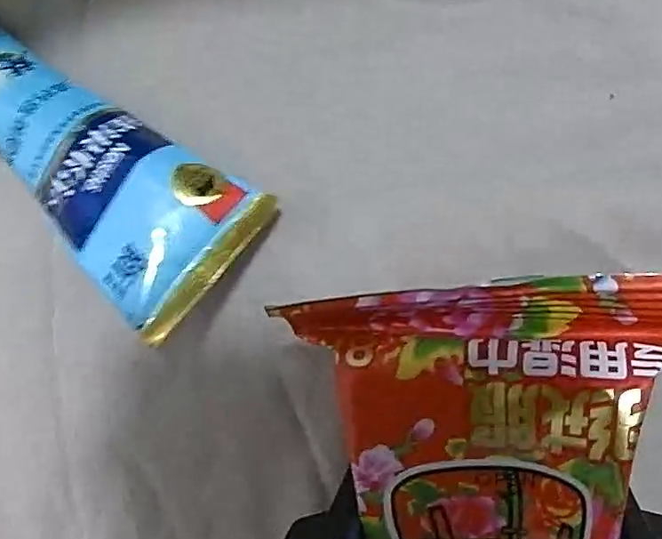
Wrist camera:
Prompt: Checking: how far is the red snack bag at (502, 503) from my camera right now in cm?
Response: 7.6

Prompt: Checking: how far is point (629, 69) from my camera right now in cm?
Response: 9.8

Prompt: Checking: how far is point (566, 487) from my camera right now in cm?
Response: 7.2

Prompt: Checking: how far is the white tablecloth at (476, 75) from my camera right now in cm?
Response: 10.5

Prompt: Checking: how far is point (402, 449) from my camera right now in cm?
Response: 8.3

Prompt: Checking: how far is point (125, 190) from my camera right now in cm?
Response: 11.7

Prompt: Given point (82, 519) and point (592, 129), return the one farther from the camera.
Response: point (82, 519)

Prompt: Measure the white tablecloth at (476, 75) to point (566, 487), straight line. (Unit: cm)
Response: 8.1

